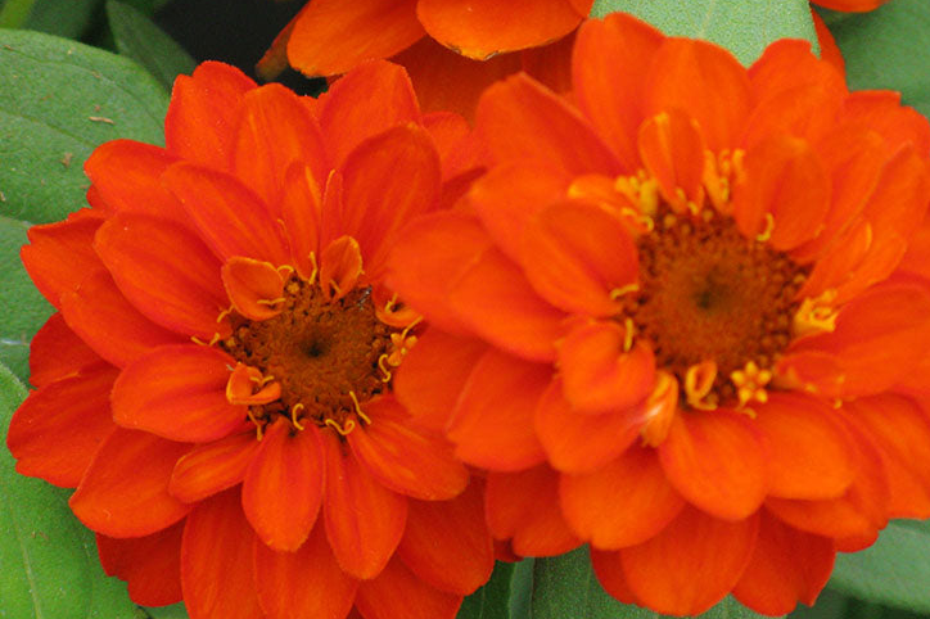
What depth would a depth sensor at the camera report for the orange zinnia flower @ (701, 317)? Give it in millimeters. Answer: 148
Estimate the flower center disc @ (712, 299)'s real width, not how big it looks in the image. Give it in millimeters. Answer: 13
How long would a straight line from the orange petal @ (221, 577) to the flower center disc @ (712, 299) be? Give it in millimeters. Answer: 44
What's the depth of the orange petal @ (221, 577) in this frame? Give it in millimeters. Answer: 156
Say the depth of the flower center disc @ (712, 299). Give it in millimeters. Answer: 148
